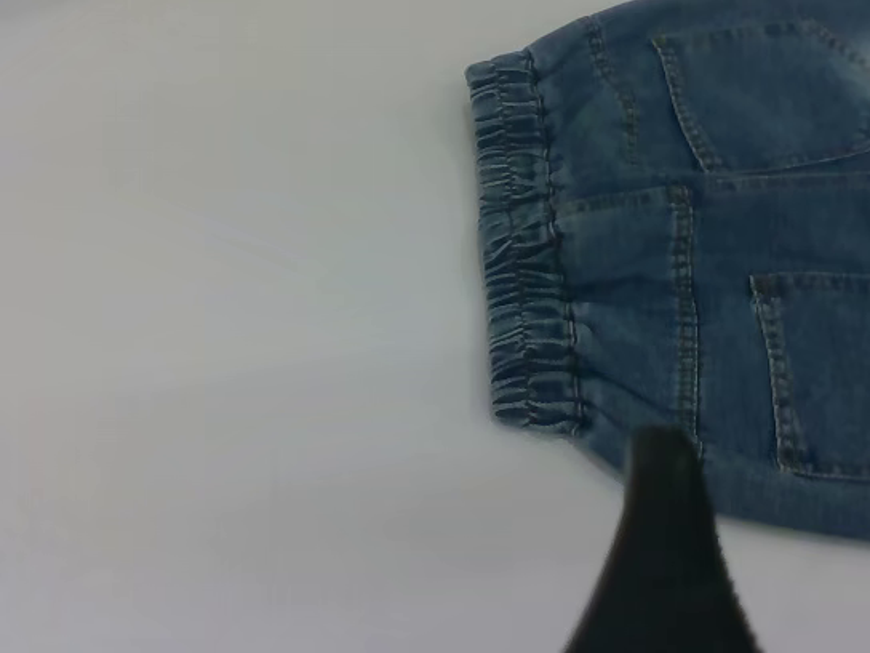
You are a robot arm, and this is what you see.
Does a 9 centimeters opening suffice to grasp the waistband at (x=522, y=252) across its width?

yes

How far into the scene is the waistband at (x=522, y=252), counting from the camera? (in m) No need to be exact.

The camera is 0.52 meters from the waistband at (x=522, y=252).

